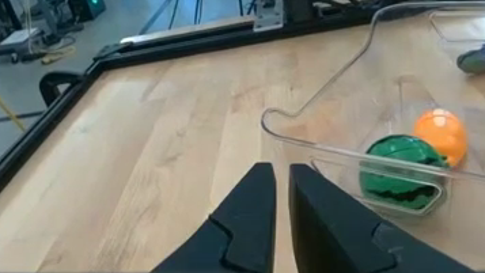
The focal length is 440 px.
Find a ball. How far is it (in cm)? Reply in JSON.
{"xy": [438, 128], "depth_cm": 37.5}
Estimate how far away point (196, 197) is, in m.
0.415
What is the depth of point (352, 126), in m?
0.463
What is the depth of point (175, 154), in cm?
49.1
